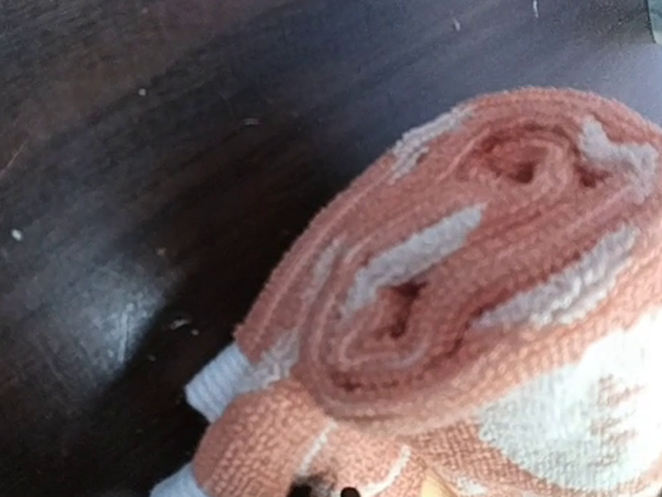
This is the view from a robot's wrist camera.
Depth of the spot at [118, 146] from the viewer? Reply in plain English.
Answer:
6.4 cm from the camera.
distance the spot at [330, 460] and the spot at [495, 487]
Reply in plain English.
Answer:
Best guess: 3.0 cm.
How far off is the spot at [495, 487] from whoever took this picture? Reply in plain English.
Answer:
Depth: 7.3 cm.
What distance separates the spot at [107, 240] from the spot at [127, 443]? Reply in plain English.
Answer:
I get 3.5 cm.
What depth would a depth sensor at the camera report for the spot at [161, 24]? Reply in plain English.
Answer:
6.4 cm from the camera.
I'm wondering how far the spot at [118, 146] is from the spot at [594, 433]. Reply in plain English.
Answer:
My estimate is 8.4 cm.
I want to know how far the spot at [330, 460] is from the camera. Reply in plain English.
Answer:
Close to 7.5 cm.
